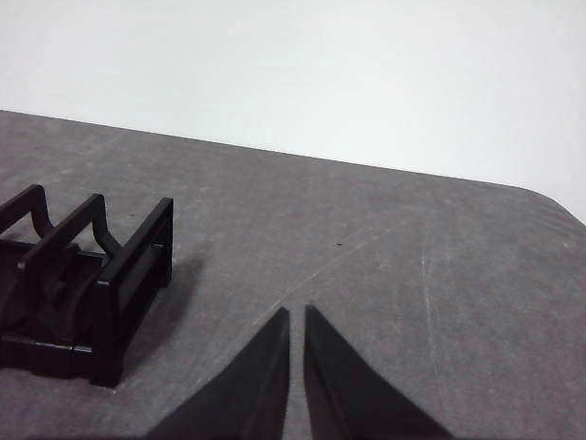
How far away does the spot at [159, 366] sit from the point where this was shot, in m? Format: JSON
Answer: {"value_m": 0.287}
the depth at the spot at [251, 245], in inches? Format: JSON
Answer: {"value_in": 17.5}
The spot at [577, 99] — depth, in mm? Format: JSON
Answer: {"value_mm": 656}
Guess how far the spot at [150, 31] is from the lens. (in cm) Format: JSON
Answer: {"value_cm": 65.5}
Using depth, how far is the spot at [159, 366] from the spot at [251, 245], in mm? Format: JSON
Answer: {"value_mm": 178}
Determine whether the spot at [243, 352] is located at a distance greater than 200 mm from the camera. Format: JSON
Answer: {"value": false}
